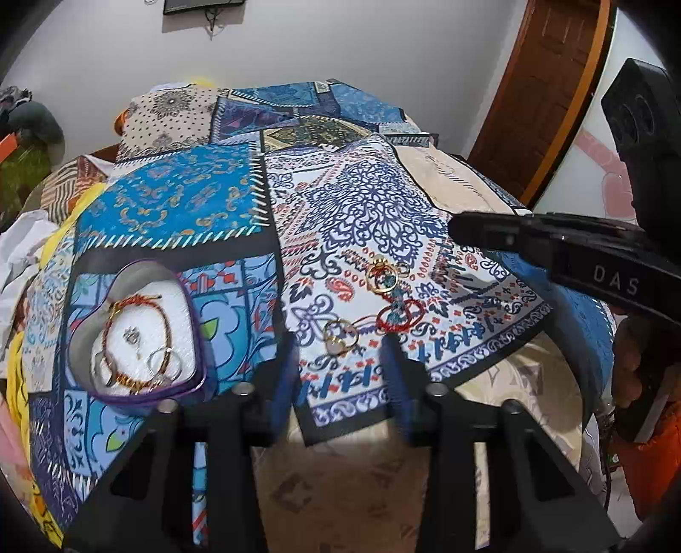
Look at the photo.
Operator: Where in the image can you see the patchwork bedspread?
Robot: (375, 213)
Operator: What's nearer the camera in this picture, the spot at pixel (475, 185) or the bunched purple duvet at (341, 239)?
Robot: This photo doesn't show any bunched purple duvet.
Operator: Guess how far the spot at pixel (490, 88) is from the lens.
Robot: Around 1474 mm
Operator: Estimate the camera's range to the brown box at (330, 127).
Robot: I can't answer that: there isn't a brown box in the photo.
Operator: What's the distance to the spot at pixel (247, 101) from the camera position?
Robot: Around 538 mm
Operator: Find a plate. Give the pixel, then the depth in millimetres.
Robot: I don't see any plate in this image.
